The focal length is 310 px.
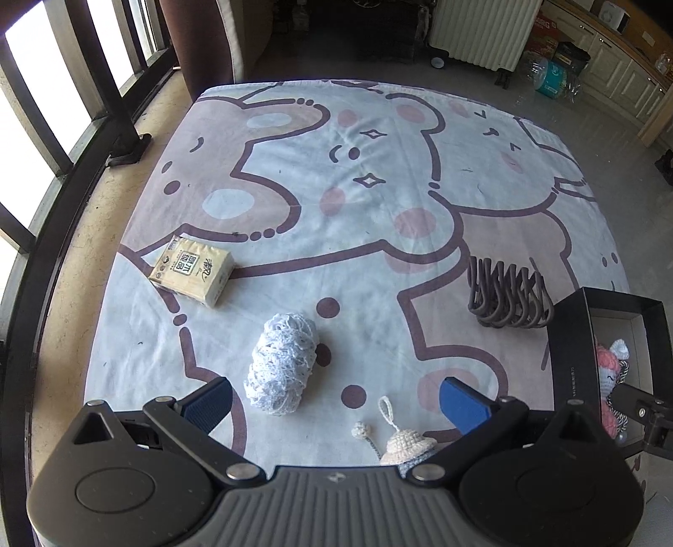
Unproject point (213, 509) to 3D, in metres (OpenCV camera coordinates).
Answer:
(-0.024, 0.039, 0.048)

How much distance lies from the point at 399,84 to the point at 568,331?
876 millimetres

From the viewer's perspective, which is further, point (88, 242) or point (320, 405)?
point (88, 242)

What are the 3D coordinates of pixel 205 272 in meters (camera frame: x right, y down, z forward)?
(-0.120, -0.032, 0.273)

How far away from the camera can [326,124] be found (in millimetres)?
396

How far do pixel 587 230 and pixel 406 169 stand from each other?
307 mm

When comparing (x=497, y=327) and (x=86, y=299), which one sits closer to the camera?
(x=497, y=327)

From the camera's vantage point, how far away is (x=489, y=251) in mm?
325

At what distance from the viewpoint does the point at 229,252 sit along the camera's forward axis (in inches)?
11.19

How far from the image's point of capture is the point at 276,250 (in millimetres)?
312

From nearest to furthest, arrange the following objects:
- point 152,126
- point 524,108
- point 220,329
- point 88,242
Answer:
point 220,329
point 88,242
point 152,126
point 524,108

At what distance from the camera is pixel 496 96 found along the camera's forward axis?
2.678ft

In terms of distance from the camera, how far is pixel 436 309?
295 mm

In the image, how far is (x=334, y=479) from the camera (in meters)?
0.059

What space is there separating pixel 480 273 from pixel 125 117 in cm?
60.2

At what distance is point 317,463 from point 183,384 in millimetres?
140

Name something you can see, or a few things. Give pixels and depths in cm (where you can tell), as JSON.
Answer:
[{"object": "window railing", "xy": [107, 90]}, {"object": "cartoon bear cloth", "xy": [358, 168], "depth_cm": 36.0}, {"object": "white yarn ball", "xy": [280, 361], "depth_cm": 23.1}, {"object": "white radiator", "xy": [480, 30]}, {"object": "dark wire spiral rack", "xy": [507, 296]}, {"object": "tissue pack", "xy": [192, 270], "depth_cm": 27.4}]

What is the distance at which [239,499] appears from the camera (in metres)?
0.051
